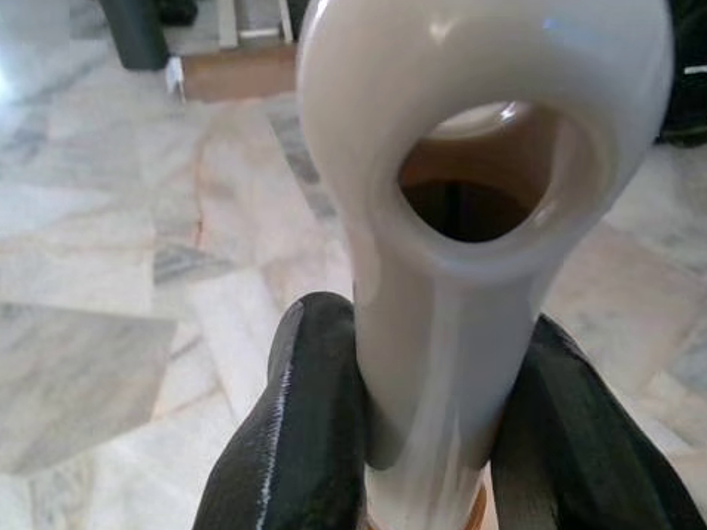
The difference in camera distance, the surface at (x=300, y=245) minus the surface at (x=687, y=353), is 18.5 centimetres.
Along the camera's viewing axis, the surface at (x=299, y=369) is 7.3 centimetres out.
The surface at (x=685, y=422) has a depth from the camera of 88.8 centimetres.
